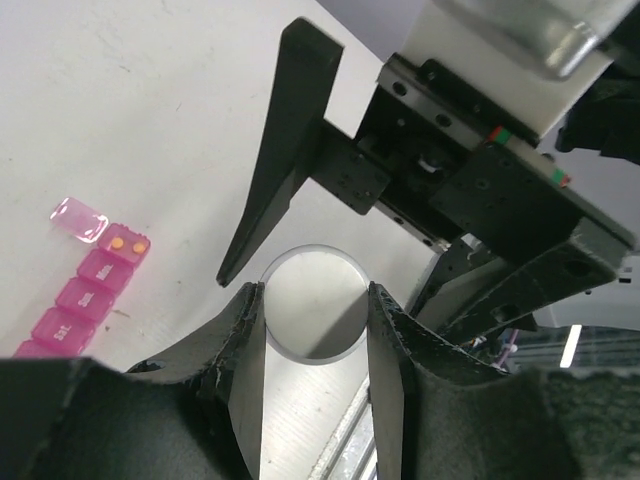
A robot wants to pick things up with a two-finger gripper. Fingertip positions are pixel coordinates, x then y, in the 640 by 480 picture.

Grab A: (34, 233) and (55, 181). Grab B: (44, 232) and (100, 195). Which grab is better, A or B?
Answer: B

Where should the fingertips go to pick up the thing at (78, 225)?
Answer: [[35, 197], [113, 232]]

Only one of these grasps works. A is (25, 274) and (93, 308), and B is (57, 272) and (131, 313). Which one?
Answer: B

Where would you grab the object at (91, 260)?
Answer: [[61, 277], [127, 309]]

